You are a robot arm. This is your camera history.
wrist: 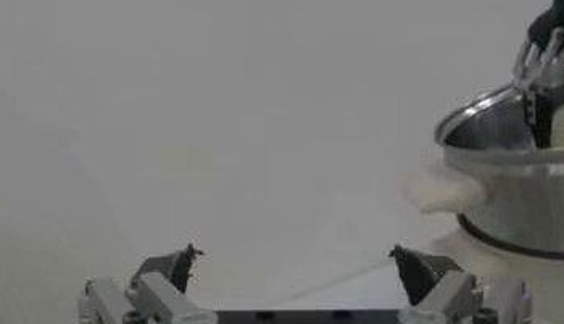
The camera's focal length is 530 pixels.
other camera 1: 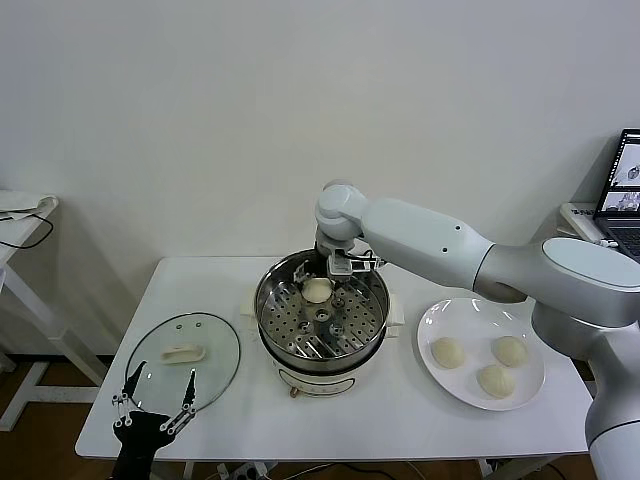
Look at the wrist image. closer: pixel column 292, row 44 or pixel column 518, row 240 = pixel column 518, row 240
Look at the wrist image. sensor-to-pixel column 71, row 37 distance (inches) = 25.3
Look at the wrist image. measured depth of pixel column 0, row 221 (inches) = 26.9
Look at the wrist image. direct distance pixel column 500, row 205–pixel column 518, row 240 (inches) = 1.0
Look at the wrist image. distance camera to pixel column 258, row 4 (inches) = 25.3
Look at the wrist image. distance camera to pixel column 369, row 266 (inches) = 28.3
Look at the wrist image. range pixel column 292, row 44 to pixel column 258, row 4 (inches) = 2.5
